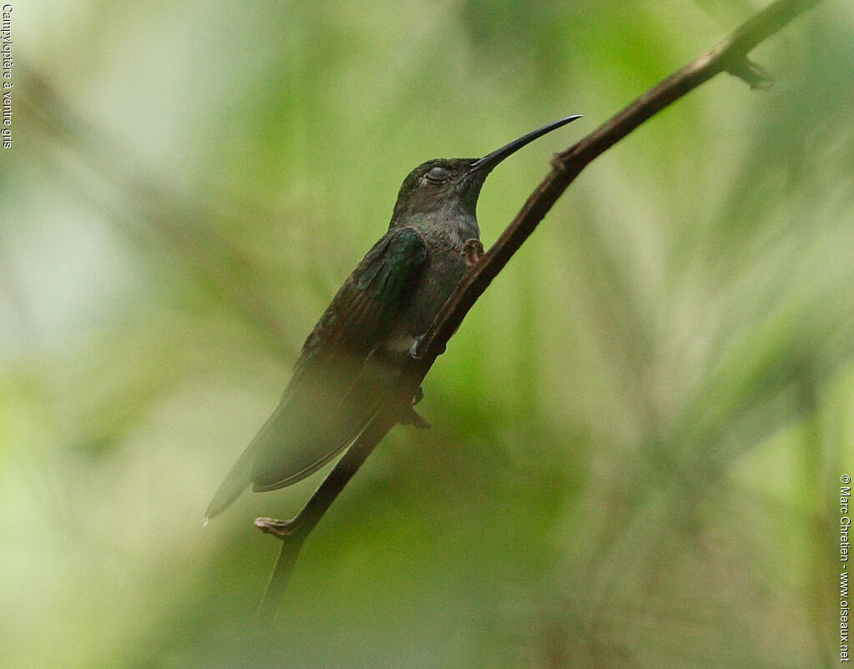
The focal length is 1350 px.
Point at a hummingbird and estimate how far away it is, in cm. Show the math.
Location: (372, 324)
Edges: (208, 519), (574, 115)
Size in pixels = √((574 - 208)² + (519 - 115)²) = 545 px
True size ≈ 11.3 cm
Depth = focal length × true size / size in pixels = 1350 × 11.3 / 545 = 28.0 cm
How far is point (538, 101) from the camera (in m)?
0.233
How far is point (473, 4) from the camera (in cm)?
22.3
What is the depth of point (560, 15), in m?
0.209
